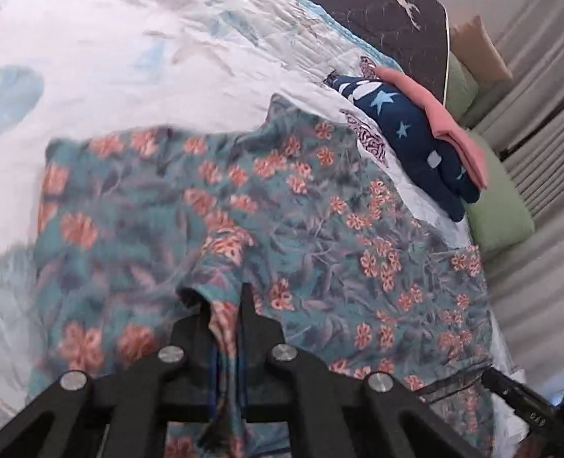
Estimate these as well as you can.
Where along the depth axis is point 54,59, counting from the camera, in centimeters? It's roughly 19.0 cm from the lens.
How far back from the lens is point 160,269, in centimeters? Estimated at 14.1 cm.
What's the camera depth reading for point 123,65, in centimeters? Depth: 21.9 cm.
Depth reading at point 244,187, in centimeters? It's about 21.5 cm away.
